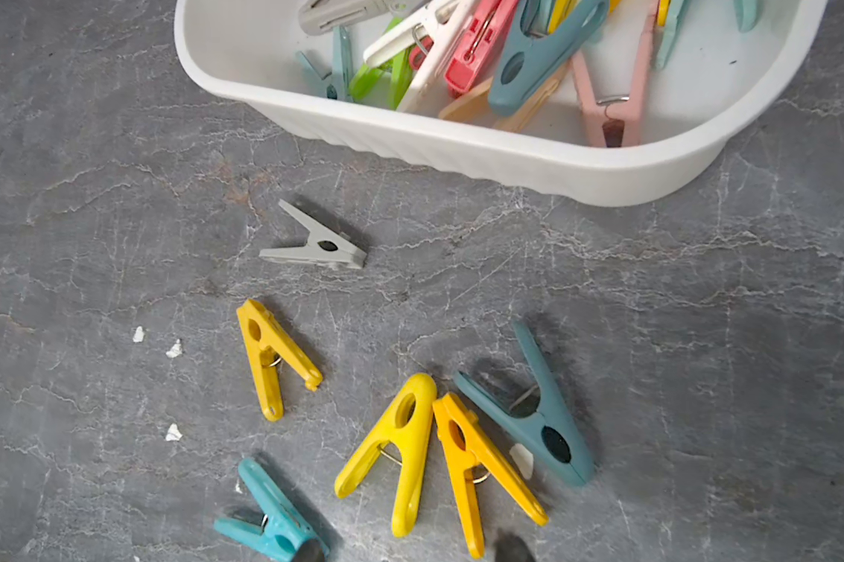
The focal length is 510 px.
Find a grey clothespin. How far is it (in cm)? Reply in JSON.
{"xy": [317, 246], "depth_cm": 24.1}
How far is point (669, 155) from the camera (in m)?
0.137
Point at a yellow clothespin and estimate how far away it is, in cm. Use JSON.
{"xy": [267, 355], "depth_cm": 24.4}
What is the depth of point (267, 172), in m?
0.279
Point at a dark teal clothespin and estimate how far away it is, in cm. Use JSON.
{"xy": [534, 409], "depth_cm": 19.6}
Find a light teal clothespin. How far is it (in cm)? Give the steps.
Pixel: (267, 524)
Edge pixels: (234, 539), (286, 496)
Size in pixels = √((286 - 234)² + (539 - 496)²) = 67 px
Physical size ≈ 2.8 cm
Distance from the camera = focal length · physical size / size in pixels = 510 · 2.8 / 67 = 21.3 cm
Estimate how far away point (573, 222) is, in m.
0.209
